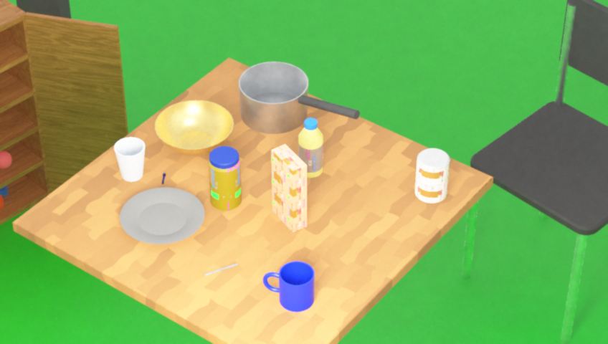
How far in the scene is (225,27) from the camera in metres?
5.666

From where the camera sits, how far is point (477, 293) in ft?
15.128

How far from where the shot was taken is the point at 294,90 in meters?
3.805

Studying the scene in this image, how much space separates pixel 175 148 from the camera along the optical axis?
141.33 inches

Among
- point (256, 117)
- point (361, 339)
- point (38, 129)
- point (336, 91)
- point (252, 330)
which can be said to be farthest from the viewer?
point (336, 91)

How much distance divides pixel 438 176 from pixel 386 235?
181 millimetres

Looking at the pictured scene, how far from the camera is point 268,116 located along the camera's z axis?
3.673 meters

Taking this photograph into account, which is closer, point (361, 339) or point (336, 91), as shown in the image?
point (361, 339)

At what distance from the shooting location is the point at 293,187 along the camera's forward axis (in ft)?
11.007

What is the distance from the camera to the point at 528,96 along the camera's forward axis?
5.351 metres

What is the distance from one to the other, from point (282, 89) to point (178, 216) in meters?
0.516

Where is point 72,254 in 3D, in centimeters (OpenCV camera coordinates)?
(-51.5, 18.2, 338.9)

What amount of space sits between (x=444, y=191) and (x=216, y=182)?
526 millimetres

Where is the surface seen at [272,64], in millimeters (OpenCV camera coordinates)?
(-79, -265, 3777)

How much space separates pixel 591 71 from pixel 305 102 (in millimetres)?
1126

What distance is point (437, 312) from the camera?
179.20 inches
